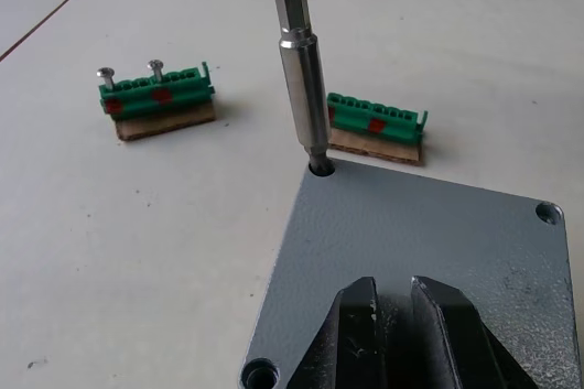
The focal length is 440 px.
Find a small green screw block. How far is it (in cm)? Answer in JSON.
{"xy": [392, 125], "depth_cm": 20.2}
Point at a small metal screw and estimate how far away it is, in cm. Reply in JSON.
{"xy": [106, 73], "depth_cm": 18.4}
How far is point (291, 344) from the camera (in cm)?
9.4
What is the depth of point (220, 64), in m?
0.234
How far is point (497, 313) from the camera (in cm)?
10.3
